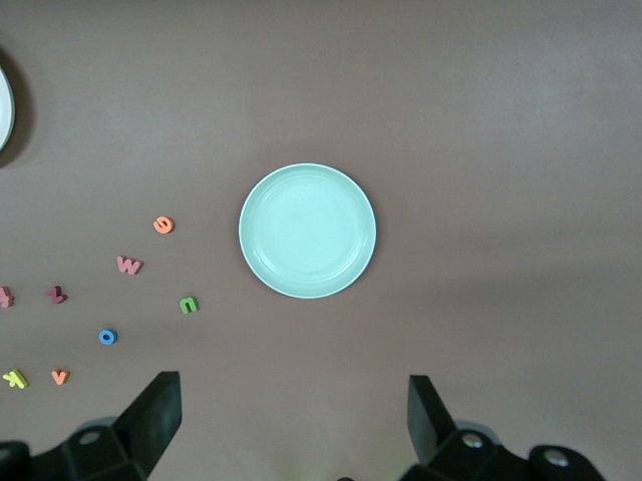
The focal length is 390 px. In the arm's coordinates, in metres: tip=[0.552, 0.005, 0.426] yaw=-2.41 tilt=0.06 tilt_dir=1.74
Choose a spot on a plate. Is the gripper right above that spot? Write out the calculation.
Plate: at (306, 224)
Going straight down, the gripper lands at: (323, 234)
Gap right in the image ≈ -0.025 m
Gap up in the image ≈ 0.014 m
Image right, in the arm's axes = (cos(yaw), sin(yaw)) = (cos(-2.41), sin(-2.41)) = (-0.744, -0.668)
Image up, in the arm's axes = (-sin(yaw), cos(yaw)) = (0.668, -0.744)
Move = gap right · image right + gap up · image up = -0.025 · (-0.744, -0.668) + 0.014 · (0.668, -0.744) = (0.028, 0.006) m
New position = tip + move = (0.552, 0.005) + (0.028, 0.006) = (0.580, 0.011) m
Distance to move = √(0.028² + 0.006²) = 0.029 m
Lined up (within 0.02 m)? 0.029 ≥ 0.02, so no
